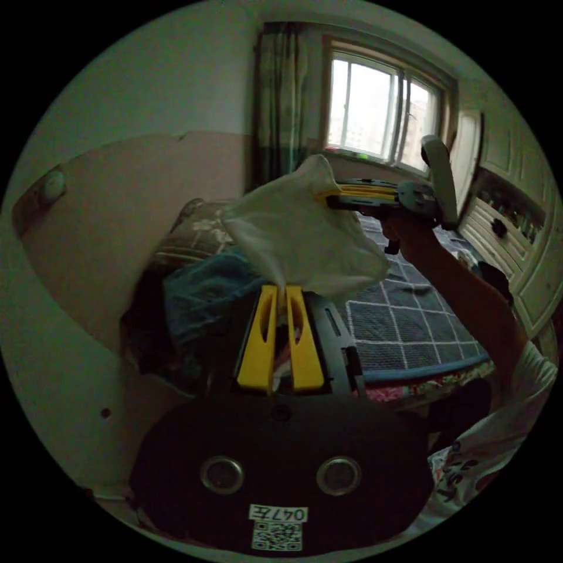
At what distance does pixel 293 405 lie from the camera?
0.049m

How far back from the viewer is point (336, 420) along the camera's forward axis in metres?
0.043

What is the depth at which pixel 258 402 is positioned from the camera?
5.0 cm

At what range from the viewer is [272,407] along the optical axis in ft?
0.156

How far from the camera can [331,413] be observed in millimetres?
45

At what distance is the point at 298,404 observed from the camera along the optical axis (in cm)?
4.9

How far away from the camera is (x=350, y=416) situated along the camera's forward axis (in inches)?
1.72

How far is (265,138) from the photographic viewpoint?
143.1cm
